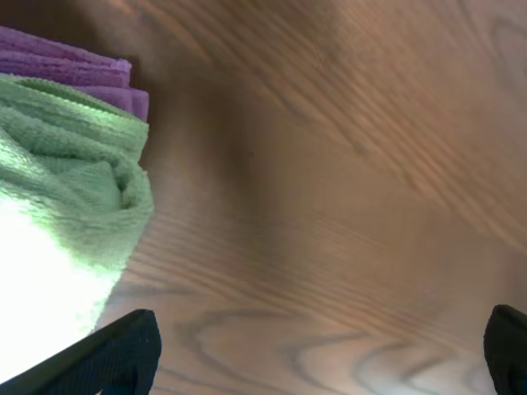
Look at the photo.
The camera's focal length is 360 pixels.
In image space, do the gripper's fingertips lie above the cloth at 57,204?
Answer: No.
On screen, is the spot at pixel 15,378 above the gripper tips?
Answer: No.
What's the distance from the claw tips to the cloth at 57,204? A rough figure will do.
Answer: About 0.11 meters.
